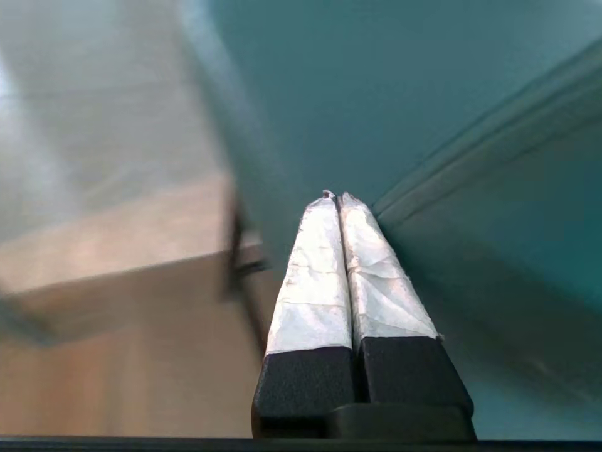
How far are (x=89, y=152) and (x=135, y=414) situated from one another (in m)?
0.60

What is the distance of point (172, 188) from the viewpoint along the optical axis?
952 mm

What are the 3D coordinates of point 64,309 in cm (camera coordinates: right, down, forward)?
(-45.5, 16.0, 78.0)

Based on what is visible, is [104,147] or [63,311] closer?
[63,311]

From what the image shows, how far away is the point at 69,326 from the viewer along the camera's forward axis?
2.499 ft

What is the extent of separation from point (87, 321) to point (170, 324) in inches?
6.11

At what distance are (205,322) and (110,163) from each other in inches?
17.68

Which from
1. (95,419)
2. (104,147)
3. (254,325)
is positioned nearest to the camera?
(95,419)

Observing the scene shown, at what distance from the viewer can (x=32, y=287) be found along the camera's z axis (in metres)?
0.80

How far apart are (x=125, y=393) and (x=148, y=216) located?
390 mm

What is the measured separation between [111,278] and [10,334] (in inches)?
7.65

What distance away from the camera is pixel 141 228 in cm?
91.4

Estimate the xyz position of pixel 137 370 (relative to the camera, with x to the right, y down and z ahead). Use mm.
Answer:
(-296, 260, 732)

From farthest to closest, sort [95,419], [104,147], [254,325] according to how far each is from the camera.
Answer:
1. [104,147]
2. [254,325]
3. [95,419]

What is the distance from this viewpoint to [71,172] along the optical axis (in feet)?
3.05

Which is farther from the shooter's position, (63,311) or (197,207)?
(197,207)

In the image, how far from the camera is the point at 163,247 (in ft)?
2.93

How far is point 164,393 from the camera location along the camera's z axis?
2.344 ft

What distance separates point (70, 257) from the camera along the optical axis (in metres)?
0.85

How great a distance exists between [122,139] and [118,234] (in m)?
0.24

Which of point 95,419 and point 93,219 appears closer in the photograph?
point 95,419

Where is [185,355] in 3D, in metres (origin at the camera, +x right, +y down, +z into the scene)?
(-0.215, 0.241, 0.759)

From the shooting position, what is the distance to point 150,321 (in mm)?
790
